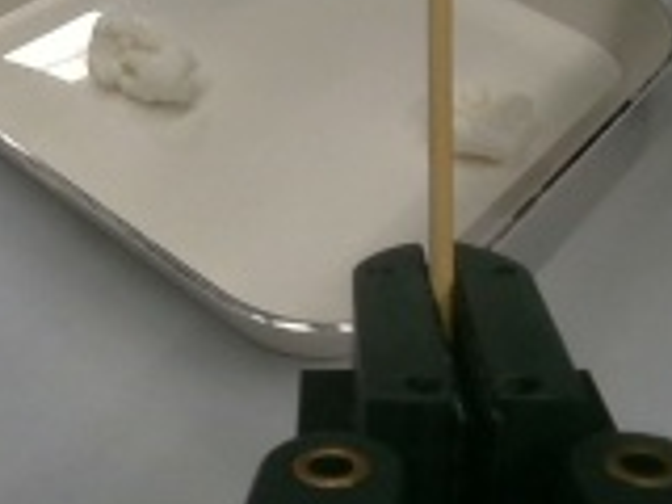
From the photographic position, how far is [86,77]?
222 millimetres

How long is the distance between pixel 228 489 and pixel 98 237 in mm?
65

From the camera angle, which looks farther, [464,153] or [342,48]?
[342,48]

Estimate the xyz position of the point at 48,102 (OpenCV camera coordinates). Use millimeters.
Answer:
(-67, -35, 215)

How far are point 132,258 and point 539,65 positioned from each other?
0.393 feet

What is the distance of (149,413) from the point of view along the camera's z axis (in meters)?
0.164

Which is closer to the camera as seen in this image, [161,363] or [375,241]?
[161,363]

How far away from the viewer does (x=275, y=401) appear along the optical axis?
168mm

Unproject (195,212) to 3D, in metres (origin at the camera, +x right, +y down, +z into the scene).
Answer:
(-0.030, -0.008, 0.196)

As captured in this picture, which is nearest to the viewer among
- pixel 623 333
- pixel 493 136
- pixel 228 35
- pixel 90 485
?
pixel 90 485

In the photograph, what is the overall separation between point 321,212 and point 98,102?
62mm

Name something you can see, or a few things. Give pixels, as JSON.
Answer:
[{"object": "shallow metal tray", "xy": [81, 216]}, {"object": "thin wooden skewer", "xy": [438, 81]}]

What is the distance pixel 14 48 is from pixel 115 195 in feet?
0.191

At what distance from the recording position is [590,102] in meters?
0.231

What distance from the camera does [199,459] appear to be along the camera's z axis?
0.159 metres

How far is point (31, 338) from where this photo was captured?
17.3cm

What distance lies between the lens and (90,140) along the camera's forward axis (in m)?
0.207

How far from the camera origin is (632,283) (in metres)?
0.195
